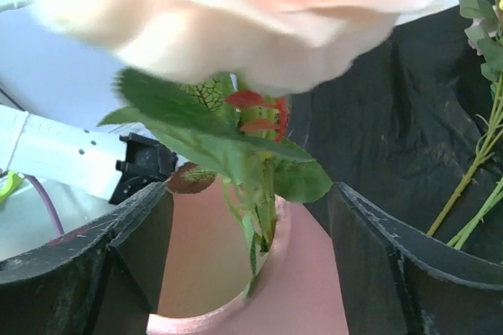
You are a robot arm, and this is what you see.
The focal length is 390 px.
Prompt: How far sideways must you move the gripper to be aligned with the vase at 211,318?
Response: Left: 0.014 meters

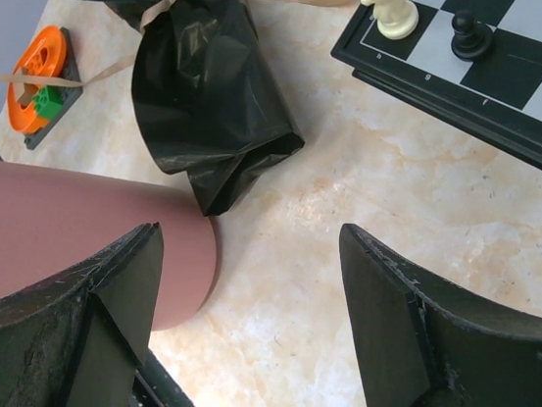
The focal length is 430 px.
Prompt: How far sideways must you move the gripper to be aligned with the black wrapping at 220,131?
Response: Left: 0.023 meters

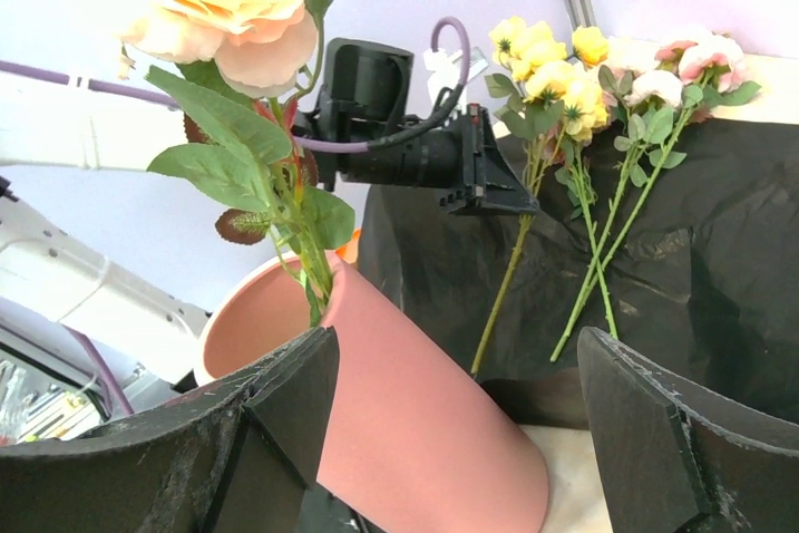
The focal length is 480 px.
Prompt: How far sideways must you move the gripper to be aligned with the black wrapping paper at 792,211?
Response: Right: 0.287 meters

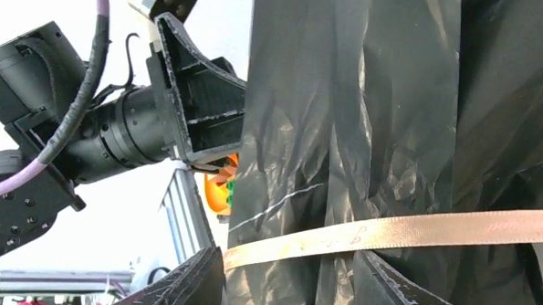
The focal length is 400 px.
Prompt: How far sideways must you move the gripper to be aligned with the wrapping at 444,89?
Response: Right: 0.052 meters

